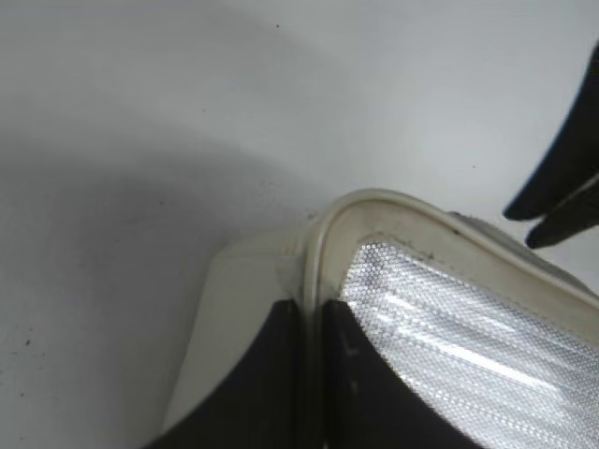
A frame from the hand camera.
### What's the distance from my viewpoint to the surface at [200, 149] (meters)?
0.269 meters

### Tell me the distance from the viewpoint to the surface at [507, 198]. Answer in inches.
12.8 inches

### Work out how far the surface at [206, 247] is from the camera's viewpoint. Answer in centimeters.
26.0 centimeters

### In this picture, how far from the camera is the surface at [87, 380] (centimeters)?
23.2 centimeters

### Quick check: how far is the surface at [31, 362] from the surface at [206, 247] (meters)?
0.100 meters

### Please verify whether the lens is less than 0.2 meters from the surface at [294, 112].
no

